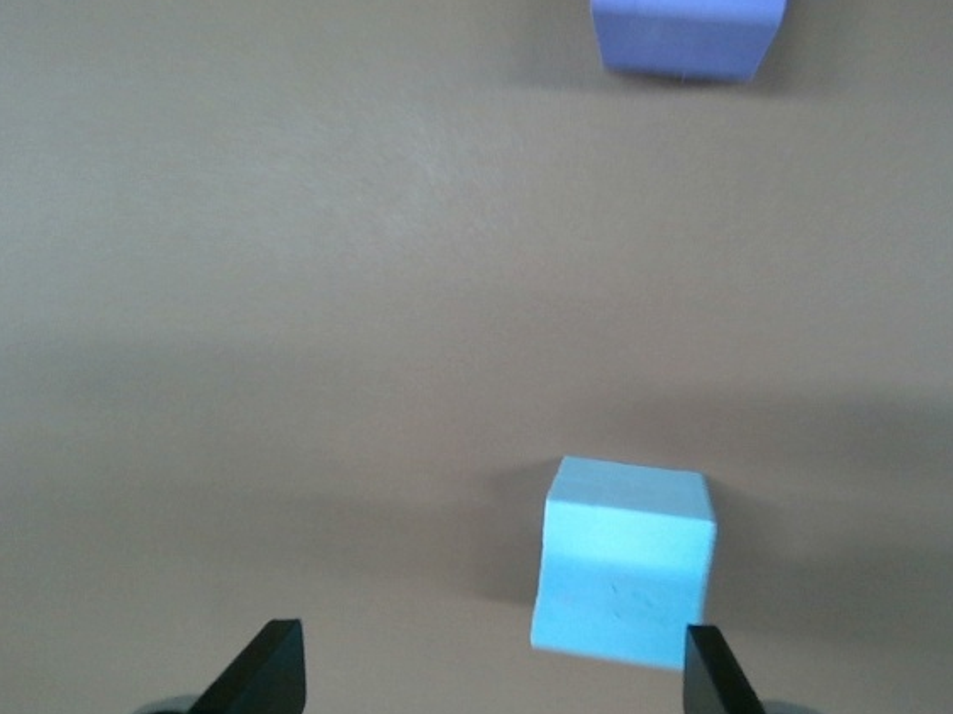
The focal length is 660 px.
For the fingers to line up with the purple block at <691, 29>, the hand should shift 59 millimetres right.
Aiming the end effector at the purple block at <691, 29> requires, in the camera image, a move up.
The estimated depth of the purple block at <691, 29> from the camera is 212 millimetres.
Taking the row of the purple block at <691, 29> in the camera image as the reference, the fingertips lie below it.
